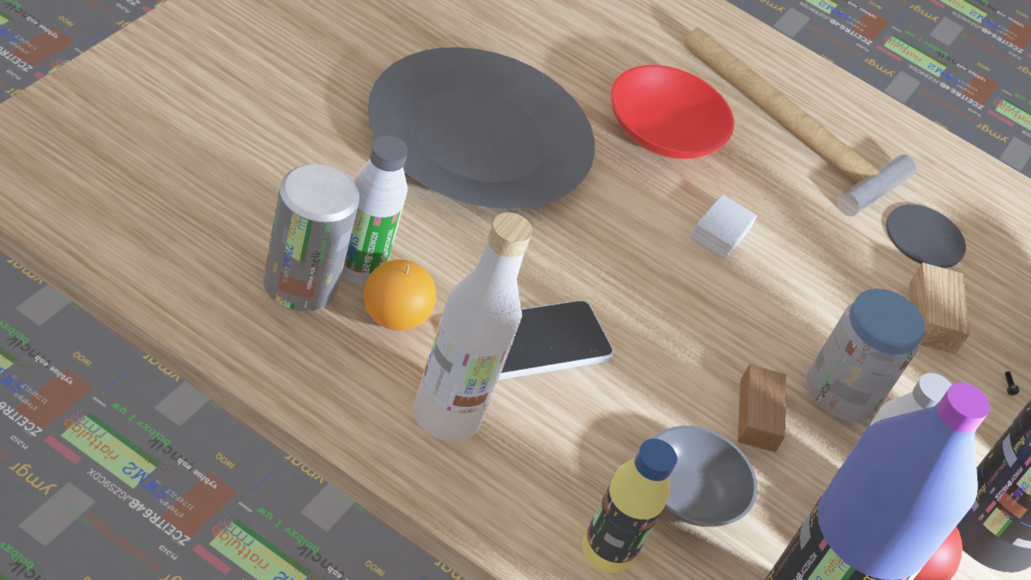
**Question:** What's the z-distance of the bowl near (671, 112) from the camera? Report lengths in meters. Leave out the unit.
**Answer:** 1.66

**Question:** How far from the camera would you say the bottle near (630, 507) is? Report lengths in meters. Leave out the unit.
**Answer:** 1.20

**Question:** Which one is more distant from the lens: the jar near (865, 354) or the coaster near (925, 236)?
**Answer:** coaster

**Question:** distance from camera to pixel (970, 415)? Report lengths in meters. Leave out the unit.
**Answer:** 1.03

